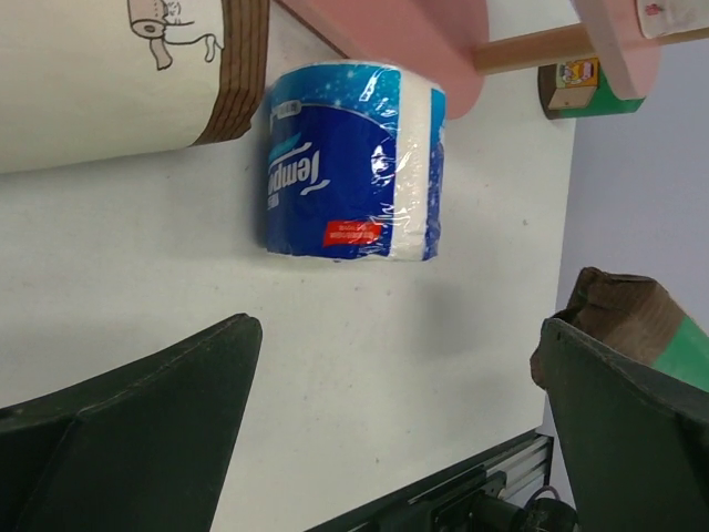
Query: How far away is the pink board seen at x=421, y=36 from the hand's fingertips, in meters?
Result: Around 0.33 m to the pink board seen at x=421, y=36.
